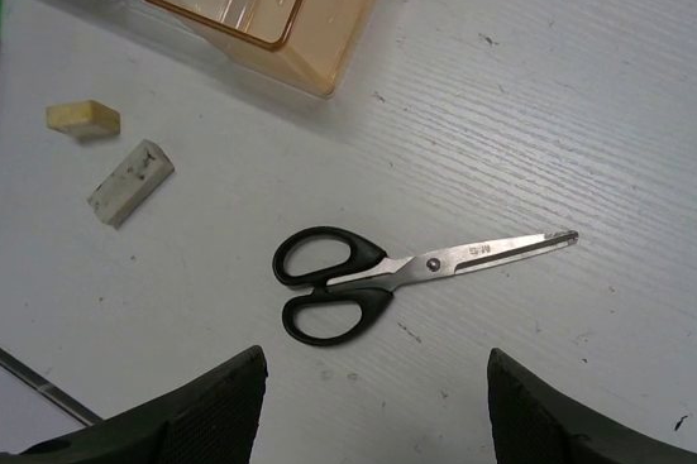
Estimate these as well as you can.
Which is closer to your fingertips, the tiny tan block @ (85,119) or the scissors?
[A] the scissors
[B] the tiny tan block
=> [A]
